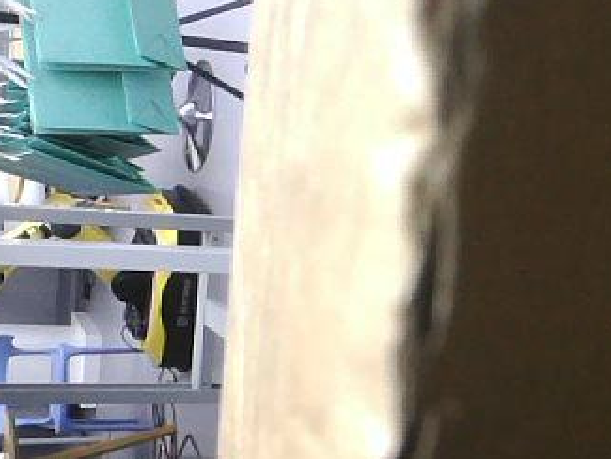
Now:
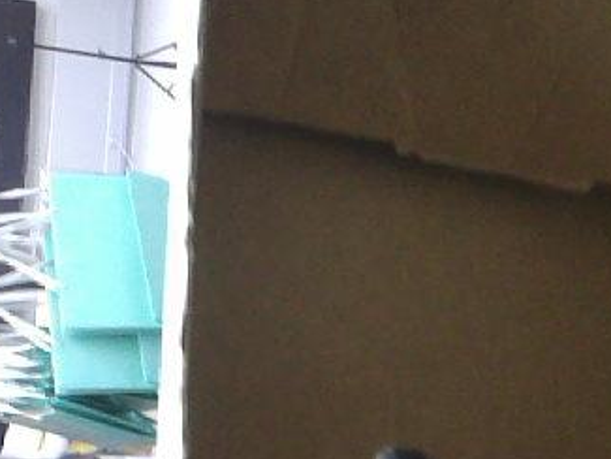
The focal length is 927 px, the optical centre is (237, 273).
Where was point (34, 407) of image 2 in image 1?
[11, 147]
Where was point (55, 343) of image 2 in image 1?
[31, 78]
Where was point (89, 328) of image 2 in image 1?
[68, 62]
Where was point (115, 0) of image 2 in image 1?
out of view
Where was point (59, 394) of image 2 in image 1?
[37, 133]
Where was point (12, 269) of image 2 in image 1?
out of view
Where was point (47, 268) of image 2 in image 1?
out of view
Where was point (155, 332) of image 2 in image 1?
[139, 70]
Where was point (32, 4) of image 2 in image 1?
out of view
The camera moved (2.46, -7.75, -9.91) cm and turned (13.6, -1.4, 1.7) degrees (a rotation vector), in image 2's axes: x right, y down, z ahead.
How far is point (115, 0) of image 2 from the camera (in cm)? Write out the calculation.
In image 1: out of view, so can't triangulate
Depth ≈ 494.3 cm
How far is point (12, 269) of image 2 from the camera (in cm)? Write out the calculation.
In image 1: out of view, so can't triangulate
Depth ≈ 213.9 cm
